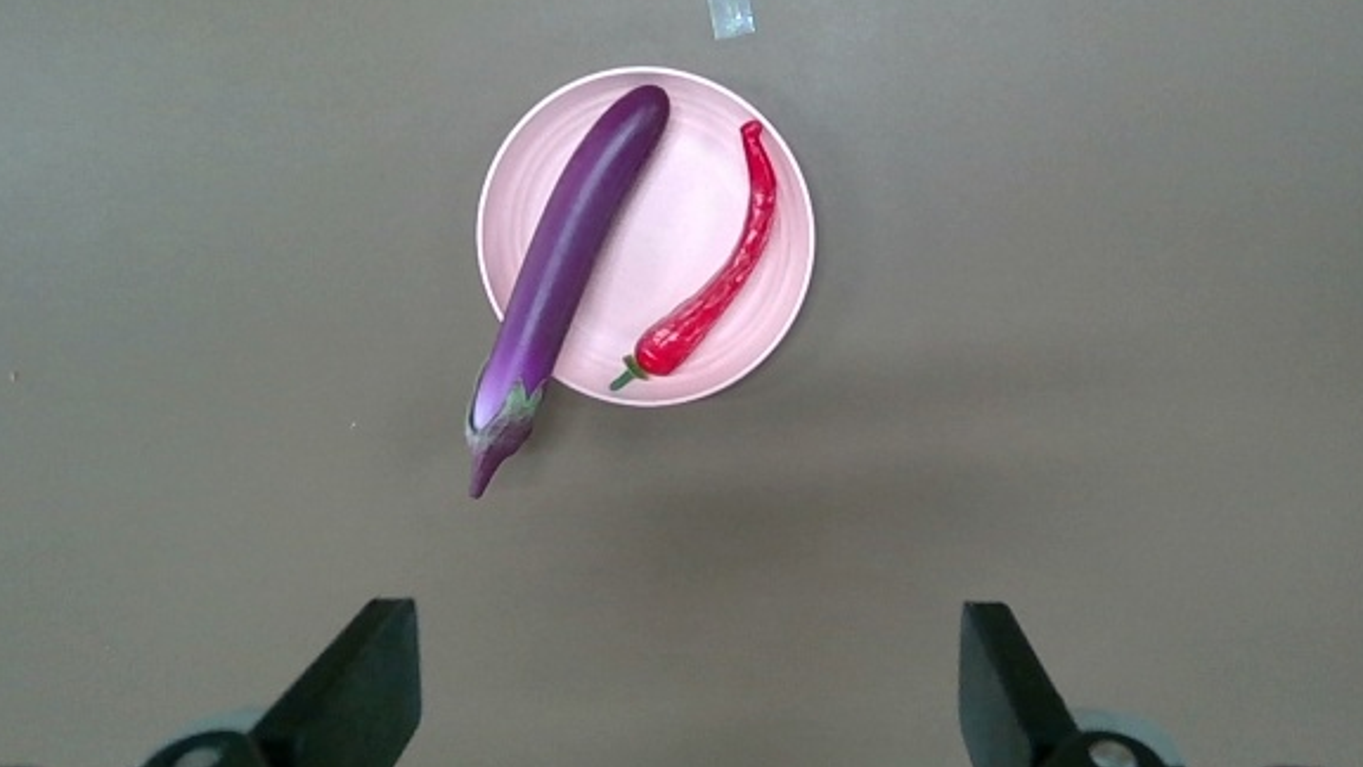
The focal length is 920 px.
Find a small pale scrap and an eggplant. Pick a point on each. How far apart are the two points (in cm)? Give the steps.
Small pale scrap: at (732, 8), depth ≈ 54.3 cm
Eggplant: at (566, 266), depth ≈ 51.4 cm
Gap in the image plane ≈ 17.8 cm
Depth gap = 54.3 - 51.4 = 2.9 cm
Distance = sqrt(gap in the image plane^2 + depth gap^2) = sqrt(17.8^2 + 2.9^2) = 18.0 cm
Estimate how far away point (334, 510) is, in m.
0.584
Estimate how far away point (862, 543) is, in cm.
57.2
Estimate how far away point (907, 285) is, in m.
0.555
